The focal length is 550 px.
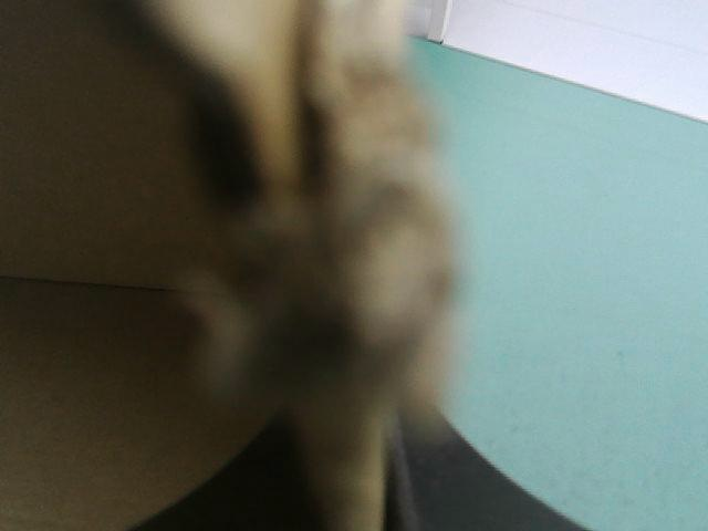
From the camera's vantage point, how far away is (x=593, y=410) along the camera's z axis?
25.1 cm

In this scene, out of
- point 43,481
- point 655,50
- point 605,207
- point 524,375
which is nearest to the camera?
point 43,481

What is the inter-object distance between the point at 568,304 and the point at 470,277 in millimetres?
51

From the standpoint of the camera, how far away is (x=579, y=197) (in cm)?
33.2

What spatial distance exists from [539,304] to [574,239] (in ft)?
0.174

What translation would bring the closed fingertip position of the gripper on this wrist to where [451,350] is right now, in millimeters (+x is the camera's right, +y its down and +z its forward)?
(47, 21, 143)

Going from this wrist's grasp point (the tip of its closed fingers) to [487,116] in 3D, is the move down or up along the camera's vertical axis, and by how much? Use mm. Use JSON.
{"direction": "up", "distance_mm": 116}

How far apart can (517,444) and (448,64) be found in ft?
0.903

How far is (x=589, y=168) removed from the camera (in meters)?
0.348

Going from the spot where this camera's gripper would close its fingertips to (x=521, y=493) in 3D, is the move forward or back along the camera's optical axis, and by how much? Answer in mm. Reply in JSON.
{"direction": "back", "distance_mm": 54}

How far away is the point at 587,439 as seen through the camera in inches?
9.54

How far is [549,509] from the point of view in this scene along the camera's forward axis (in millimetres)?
64

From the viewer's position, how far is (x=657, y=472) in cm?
23.5

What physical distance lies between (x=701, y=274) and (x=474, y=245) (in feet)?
0.408

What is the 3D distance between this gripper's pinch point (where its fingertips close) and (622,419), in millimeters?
181

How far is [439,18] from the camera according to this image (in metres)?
0.435

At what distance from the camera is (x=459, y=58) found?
41.2 centimetres

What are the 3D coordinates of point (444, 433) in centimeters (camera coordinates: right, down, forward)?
(1.4, 2.9, 8.4)

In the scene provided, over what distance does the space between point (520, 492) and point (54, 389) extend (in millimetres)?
221

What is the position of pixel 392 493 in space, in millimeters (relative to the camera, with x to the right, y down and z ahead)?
(5, 32, 69)

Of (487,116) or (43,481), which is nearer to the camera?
(43,481)

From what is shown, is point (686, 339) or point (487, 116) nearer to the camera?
point (686, 339)

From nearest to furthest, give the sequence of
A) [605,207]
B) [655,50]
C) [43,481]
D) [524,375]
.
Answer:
[43,481]
[524,375]
[605,207]
[655,50]

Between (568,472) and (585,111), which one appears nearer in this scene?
(568,472)

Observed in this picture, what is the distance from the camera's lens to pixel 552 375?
0.260 meters

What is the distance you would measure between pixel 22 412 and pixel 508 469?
203 millimetres

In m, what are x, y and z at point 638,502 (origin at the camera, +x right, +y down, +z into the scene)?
(0.118, 0.109, 0.227)
